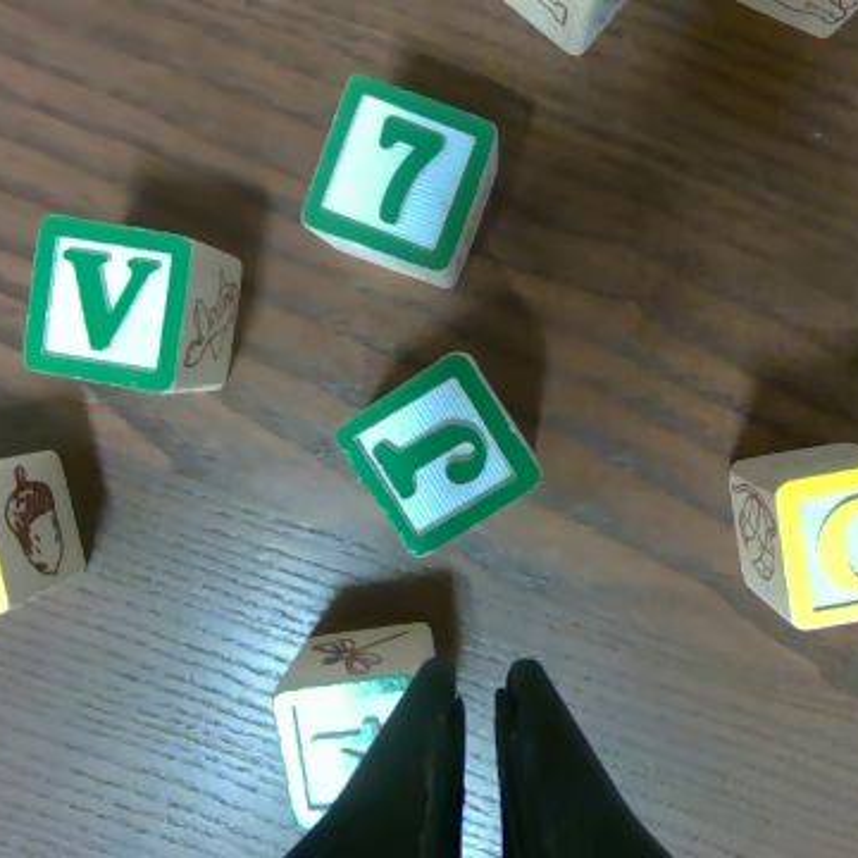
Looking at the green-lettered block seen at (439, 454), how wide is it, in millimeters? A rough figure will do. Answer in JSON.
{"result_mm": 30}

Does the green-lettered cube seen at (399, 194) measure less than 80 mm from side to side? Answer in JSON.
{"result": true}

Not the pixel distance, the real one: how far is the green-lettered cube seen at (399, 194) from the green-lettered block seen at (439, 454), in millimeters? A rough figure will do. Answer in JSON.
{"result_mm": 49}

